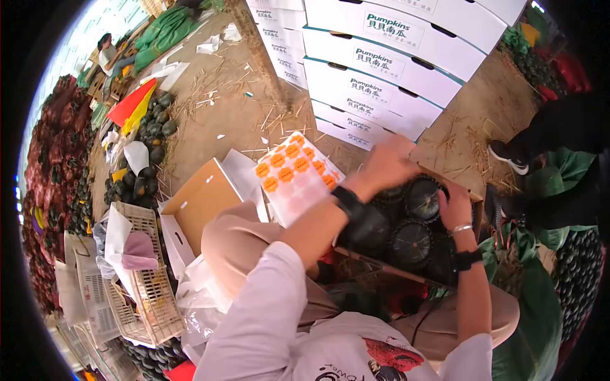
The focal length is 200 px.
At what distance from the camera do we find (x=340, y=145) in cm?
71.6

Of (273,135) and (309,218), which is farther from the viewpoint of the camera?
(273,135)

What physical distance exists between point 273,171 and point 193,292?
0.60 metres

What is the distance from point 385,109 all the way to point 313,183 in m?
0.36

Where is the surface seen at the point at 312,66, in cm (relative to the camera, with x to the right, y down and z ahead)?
(-0.7, -33.6, 41.3)

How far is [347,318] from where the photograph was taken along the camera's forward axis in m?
0.36

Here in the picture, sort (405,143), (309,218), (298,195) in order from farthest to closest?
1. (298,195)
2. (405,143)
3. (309,218)

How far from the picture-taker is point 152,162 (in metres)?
0.79

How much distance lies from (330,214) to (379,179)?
0.11 metres

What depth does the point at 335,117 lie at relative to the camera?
1.987 feet

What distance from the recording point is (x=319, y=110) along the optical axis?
0.62 metres

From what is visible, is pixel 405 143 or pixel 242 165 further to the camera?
pixel 242 165

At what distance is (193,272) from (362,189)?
2.343 feet

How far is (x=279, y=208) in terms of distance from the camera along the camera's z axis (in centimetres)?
69.9

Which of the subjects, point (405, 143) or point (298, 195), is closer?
point (405, 143)

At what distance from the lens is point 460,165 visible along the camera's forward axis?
67.3 cm

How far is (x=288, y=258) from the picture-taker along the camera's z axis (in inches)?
10.77

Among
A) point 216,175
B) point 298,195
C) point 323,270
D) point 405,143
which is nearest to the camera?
point 405,143

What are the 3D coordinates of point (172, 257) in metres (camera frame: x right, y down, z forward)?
(-0.603, 0.249, 0.633)

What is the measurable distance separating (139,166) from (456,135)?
5.095 ft

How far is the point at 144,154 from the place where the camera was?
705 mm

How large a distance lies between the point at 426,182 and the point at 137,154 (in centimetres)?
131.2

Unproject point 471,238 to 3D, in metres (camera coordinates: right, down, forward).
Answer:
(0.297, 0.077, 0.275)
